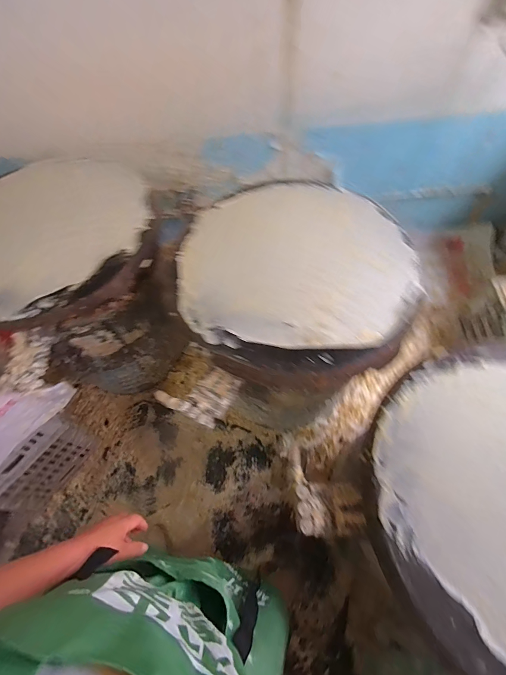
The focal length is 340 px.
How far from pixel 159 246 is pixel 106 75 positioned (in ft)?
2.499

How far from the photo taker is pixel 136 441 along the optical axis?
57.12 inches

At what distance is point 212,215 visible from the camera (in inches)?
36.87

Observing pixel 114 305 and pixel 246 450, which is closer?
pixel 114 305

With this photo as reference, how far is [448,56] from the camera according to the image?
114.4 centimetres

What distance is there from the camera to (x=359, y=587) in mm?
1168

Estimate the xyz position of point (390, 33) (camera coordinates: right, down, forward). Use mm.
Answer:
(469, -1036, 1140)

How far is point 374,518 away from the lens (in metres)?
0.613

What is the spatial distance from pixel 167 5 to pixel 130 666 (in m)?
1.644

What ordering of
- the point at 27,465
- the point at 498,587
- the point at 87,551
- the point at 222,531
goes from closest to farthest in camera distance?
the point at 87,551
the point at 498,587
the point at 27,465
the point at 222,531

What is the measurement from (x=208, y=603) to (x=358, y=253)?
782 mm

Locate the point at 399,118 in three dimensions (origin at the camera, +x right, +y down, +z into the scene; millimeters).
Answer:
(584, -871, 1334)

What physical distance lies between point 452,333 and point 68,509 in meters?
1.807

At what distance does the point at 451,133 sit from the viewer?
134.5 cm

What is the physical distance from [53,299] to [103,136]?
3.057ft

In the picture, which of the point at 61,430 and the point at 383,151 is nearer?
the point at 61,430

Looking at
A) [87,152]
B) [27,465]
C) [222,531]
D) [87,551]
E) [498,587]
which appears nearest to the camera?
[87,551]

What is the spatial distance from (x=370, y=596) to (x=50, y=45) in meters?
2.259

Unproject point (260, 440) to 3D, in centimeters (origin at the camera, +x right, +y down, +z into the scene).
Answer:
(3.1, 43.6, 141.4)

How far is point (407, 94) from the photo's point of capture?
49.81 inches

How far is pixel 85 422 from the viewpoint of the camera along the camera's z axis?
1.419 meters

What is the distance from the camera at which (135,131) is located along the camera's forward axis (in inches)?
55.85

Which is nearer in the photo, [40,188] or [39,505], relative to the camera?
[40,188]
